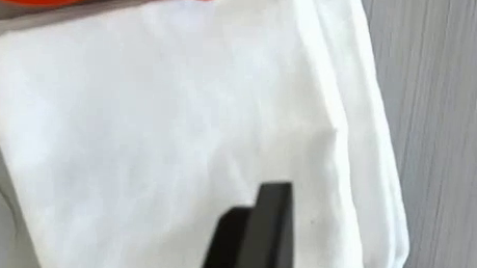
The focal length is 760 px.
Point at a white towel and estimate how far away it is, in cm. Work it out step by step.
Position in the image: (169, 101)
Edges: (17, 194), (384, 115)
Span in the image = sqrt((384 - 17)^2 + (194 - 115)^2) = 375 px
True span ≈ 16.8 cm
Depth = focal length * true span / span in the image = 760 * 16.8 / 375 = 34.0 cm
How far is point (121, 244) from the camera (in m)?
0.345
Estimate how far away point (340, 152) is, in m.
0.317
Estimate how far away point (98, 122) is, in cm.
32.8
